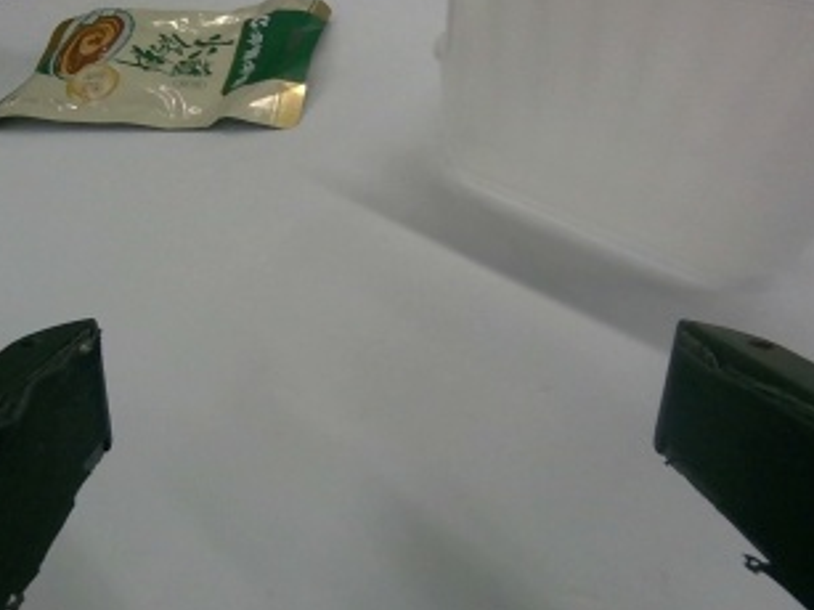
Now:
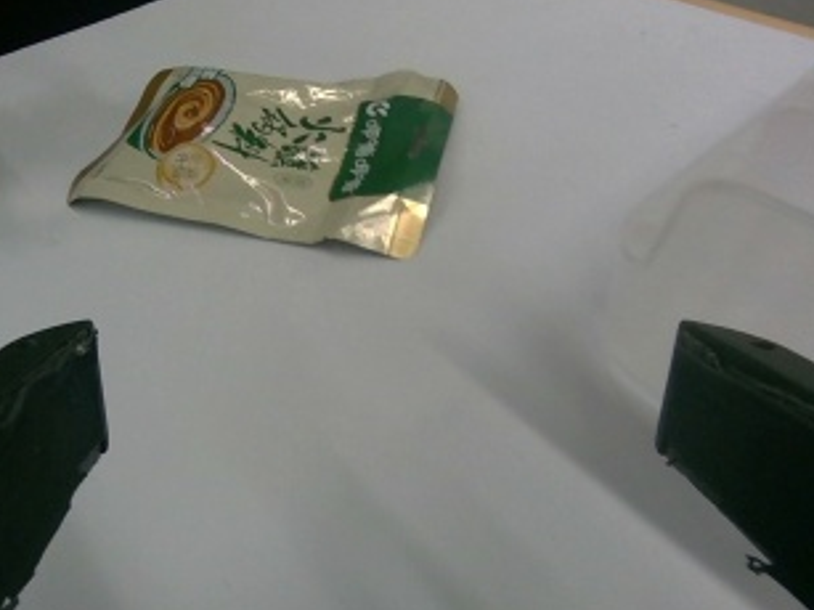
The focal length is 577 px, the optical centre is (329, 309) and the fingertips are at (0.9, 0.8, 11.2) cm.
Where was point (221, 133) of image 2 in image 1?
[122, 53]
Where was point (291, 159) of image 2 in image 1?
[187, 69]
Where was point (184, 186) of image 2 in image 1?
[92, 98]
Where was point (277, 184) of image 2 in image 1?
[175, 88]
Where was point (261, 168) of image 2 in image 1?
[160, 78]
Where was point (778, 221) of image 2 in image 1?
out of view
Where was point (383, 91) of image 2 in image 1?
[265, 11]
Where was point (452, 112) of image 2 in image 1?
[325, 21]
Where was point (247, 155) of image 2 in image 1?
[147, 68]
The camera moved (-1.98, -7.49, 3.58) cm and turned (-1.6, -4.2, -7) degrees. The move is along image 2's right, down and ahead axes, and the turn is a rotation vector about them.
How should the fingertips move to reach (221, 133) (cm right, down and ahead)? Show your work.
Same point in image 1: (122, 53)
Lens distortion: small
Corrected for the turn = (122, 53) rotated by (1.6, 4.2, 7) degrees = (199, 18)
Shift in y = 18 − 133 = -115 px
Pixels from centre = 18 − 309 = -291 px
Depth = (focal length × move down − pixels from centre × move ahead) ÷ shift = (577 × (-7.49) − (-291) × 3.58) ÷ (-115) = (-4321.73 − (-1041.78)) ÷ (-115) = -3279.95 ÷ (-115) = 28.5 cm
Right of the camera = (x − centre x) × depth ÷ focal length = (221 − 329) × 28.5 ÷ 577 = -5.3 cm
Down from the camera = (y − centre y) × depth ÷ focal length = (133 − 309) × 28.5 ÷ 577 = -8.7 cm
Offset = (right, down, depth) − fingertips = (-5.3, -8.7, 28.5) − (0.9, 0.8, 11.2) = (-6.2, -9.5, 17.3) cm
If I closed now, would that point be between the fingertips? no
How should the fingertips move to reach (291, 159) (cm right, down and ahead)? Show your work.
Same point in image 1: (187, 69)
Lens distortion: small
Corrected for the turn = (187, 69) rotated by (1.6, 4.2, 7) degrees = (261, 40)
Shift in y = 40 − 159 = -119 px
Pixels from centre = 40 − 309 = -269 px
Depth = (focal length × move down − pixels from centre × move ahead) ÷ shift = (577 × (-7.49) − (-269) × 3.58) ÷ (-119) = (-4321.73 − (-963.02)) ÷ (-119) = -3358.71 ÷ (-119) = 28.2 cm
Right of the camera = (x − centre x) × depth ÷ focal length = (291 − 329) × 28.2 ÷ 577 = -1.9 cm
Down from the camera = (y − centre y) × depth ÷ focal length = (159 − 309) × 28.2 ÷ 577 = -7.3 cm
Offset = (right, down, depth) − fingertips = (-1.9, -7.3, 28.2) − (0.9, 0.8, 11.2) = (-2.8, -8.1, 17.0) cm
If I closed now, would that point be between the fingertips? no
